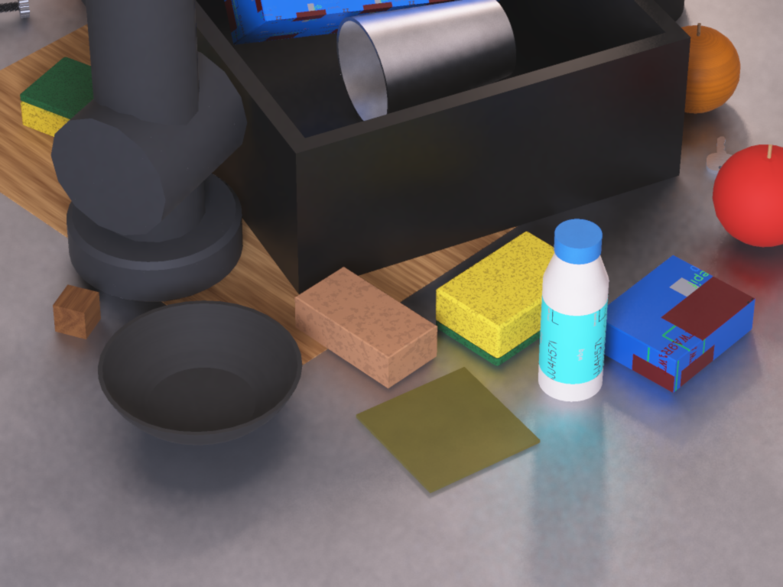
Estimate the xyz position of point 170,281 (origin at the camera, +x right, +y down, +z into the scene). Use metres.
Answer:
(-0.148, -0.008, 2.022)

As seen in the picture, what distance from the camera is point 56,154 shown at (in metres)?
1.998

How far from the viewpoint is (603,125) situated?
208.1 cm

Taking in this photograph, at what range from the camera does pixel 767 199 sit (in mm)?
2040

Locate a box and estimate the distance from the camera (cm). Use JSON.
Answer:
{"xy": [675, 322], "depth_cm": 197.8}

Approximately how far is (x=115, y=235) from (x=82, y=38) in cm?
28.8

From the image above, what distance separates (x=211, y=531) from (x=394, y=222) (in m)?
0.288

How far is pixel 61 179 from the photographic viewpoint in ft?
6.595

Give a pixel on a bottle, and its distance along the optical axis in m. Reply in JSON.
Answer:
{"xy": [573, 314], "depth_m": 1.913}

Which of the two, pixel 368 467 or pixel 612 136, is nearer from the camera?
pixel 368 467

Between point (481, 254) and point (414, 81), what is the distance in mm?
144

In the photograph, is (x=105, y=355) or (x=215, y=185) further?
(x=215, y=185)

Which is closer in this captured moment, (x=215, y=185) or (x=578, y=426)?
(x=578, y=426)

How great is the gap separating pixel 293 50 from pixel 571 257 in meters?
0.441

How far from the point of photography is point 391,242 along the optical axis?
205.4 cm

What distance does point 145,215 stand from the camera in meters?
1.986

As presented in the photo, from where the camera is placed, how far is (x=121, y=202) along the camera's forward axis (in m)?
1.992

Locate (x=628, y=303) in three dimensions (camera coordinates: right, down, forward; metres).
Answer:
(0.157, 0.006, 1.994)

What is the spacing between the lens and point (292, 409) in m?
1.954
